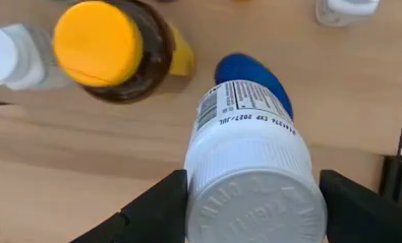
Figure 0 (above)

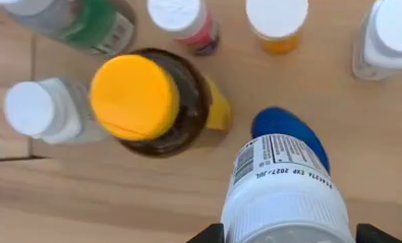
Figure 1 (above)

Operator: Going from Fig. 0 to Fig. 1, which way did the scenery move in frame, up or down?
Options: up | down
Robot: down
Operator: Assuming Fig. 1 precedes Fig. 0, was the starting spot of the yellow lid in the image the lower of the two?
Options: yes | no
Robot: yes
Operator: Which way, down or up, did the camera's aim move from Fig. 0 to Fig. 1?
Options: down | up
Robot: up
